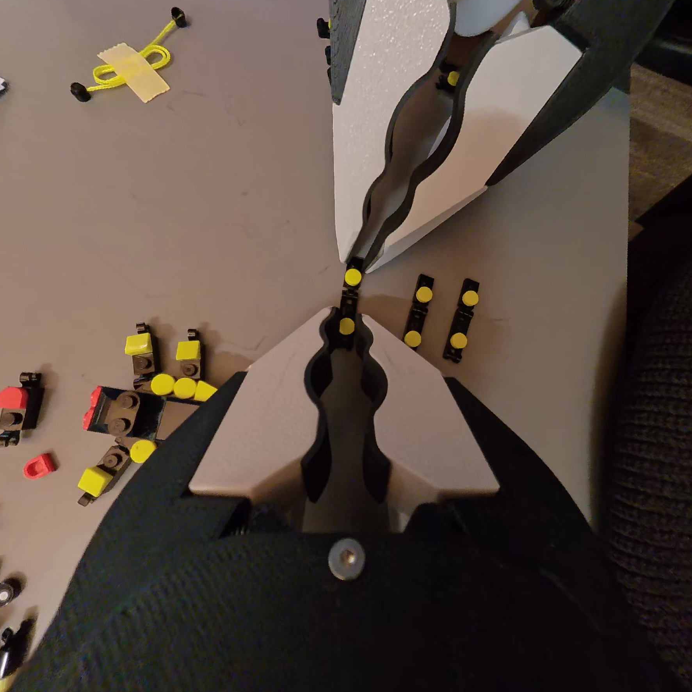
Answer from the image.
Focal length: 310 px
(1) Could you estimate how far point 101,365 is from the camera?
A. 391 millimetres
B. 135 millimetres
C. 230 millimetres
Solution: B
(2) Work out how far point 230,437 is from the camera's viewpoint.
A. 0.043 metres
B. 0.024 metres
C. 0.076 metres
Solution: C
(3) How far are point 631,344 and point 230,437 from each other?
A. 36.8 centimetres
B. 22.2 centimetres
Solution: B
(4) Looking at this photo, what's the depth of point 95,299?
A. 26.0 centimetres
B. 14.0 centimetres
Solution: B
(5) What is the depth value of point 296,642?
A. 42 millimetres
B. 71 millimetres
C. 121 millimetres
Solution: A
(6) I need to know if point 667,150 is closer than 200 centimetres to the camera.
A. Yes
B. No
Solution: A
